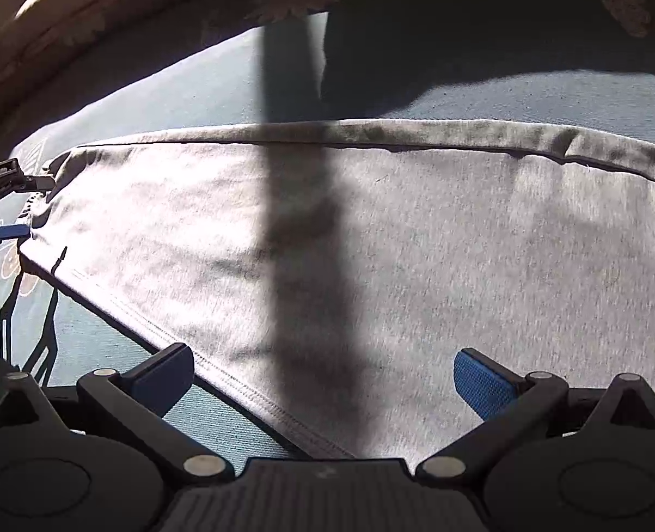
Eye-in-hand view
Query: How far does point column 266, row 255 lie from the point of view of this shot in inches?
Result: 11.3
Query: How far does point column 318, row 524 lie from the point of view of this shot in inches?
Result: 1.7
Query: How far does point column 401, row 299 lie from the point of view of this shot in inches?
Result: 9.5
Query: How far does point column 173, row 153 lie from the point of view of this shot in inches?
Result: 14.6
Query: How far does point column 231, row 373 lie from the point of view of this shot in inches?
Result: 10.2
